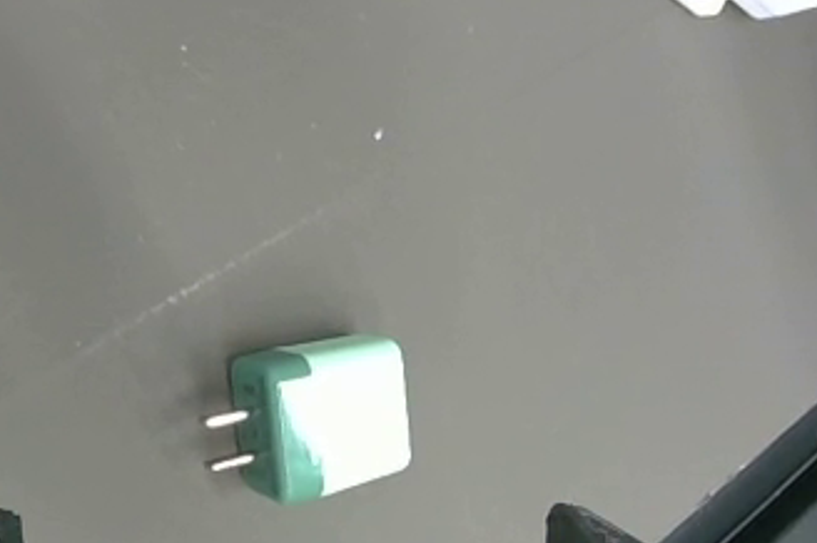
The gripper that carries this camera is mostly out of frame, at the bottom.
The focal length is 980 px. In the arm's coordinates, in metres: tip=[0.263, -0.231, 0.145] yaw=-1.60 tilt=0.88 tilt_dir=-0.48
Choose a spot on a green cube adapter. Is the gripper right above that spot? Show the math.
Green cube adapter: at (320, 419)
Where the gripper would land: (67, 434)
Gap right in the picture ≈ 0.064 m
Gap up in the picture ≈ 0.003 m
Picture right, in the arm's axes = (cos(yaw), sin(yaw)) = (cos(-1.60), sin(-1.60)) = (-0.029, -1.000)
Picture up, in the arm's axes = (-sin(yaw), cos(yaw)) = (1.000, -0.029)
Move = gap right × picture right + gap up × picture up = 0.064 × (-0.029, -1.000) + 0.003 × (1.000, -0.029) = (0.001, -0.064) m
Target = tip + move = (0.263, -0.231) + (0.001, -0.064) = (0.264, -0.295) m
Length of the move = √(0.001² + (-0.064)²) = 0.064 m
Lined up (within 0.02 m)? 0.064 ≥ 0.02, so no
